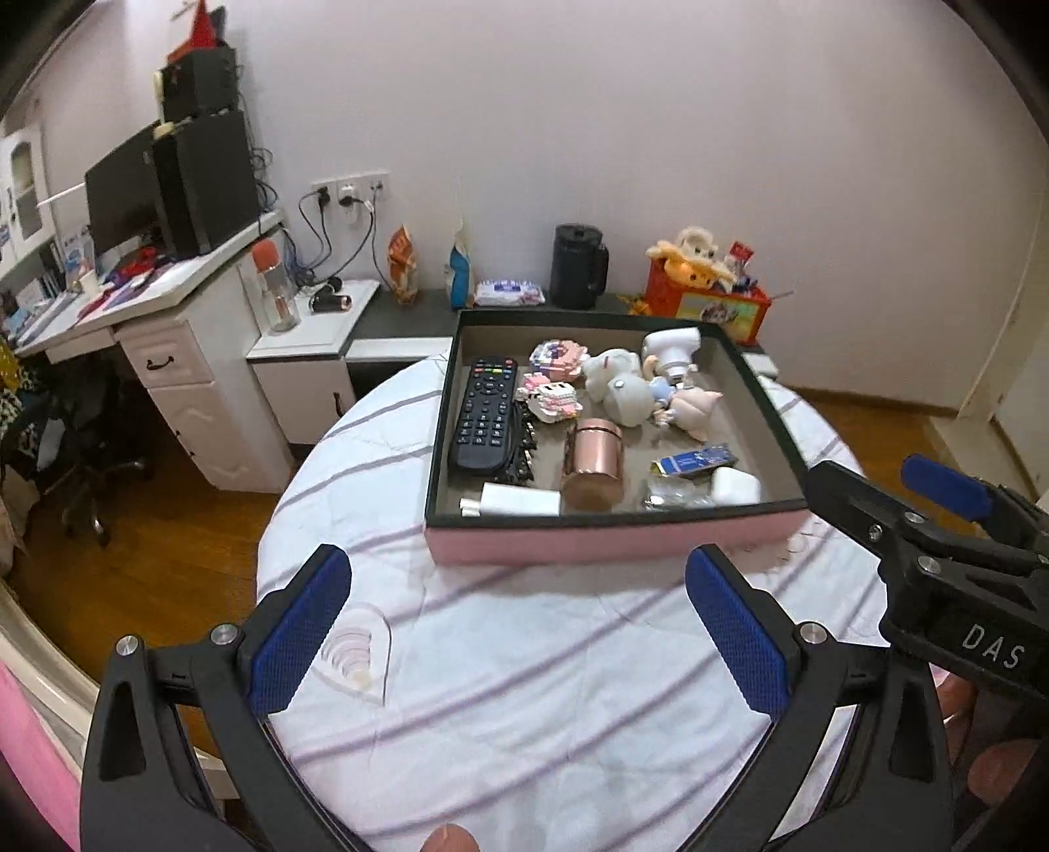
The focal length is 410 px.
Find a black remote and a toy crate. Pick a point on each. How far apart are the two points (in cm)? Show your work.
Black remote: pixel (482, 442), depth ≈ 31.2 cm
Toy crate: pixel (737, 312), depth ≈ 97.0 cm
Difference across the image ≈ 73.2 cm
Depth difference = 97.0 - 31.2 = 65.8 cm
Total distance = √(difference across the image² + depth difference²) = √(73.2² + 65.8²) = 98.4 cm
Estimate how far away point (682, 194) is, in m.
0.956
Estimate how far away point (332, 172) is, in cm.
90.8
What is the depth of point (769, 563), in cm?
25.6
